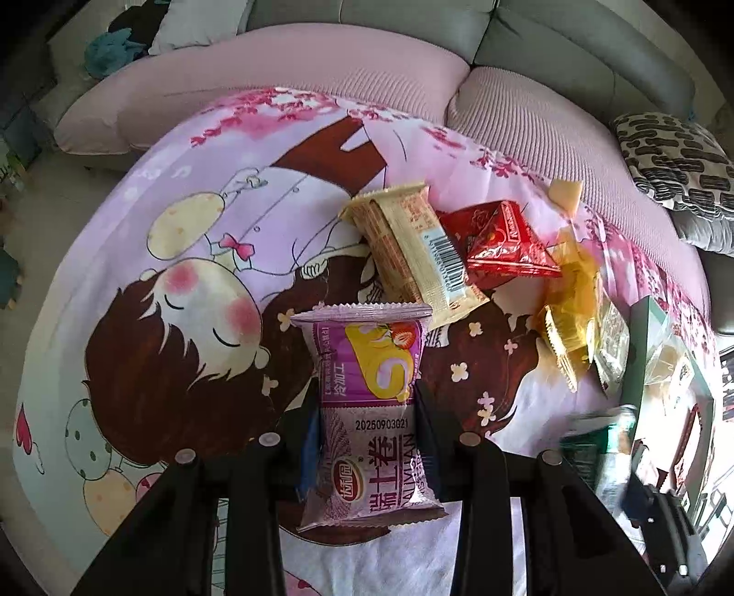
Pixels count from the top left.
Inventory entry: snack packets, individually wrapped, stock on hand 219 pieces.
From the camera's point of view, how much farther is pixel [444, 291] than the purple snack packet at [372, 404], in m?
Measured from the camera, pixel [444, 291] sits behind the purple snack packet at [372, 404] by 0.049 m.
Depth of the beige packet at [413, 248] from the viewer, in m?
The beige packet at [413, 248] sits 0.149 m from the camera.
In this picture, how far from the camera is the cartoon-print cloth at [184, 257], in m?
The distance between the camera and the cartoon-print cloth at [184, 257] comes out to 0.160 m.
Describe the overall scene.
A black gripper is positioned around a snack packet above a table covered with a cloth showing a cartoon girl with closed eyes. Other colorful packets lie nearby, with a green-rimmed container on the right. A sofa with pink seat covers and some cushions stands behind the table.
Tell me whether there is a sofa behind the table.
Yes, there is.
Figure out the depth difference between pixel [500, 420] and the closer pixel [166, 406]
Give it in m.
Compared with pixel [166, 406], pixel [500, 420] is farther from the lens by 0.022 m.
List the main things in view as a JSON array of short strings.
["purple snack packet", "beige packet", "red packet", "yellow wrapper", "green-rimmed tray", "cartoon-print tablecloth", "sofa", "patterned cushion", "black gripper"]
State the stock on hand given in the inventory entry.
The stock on hand is 219 pieces.
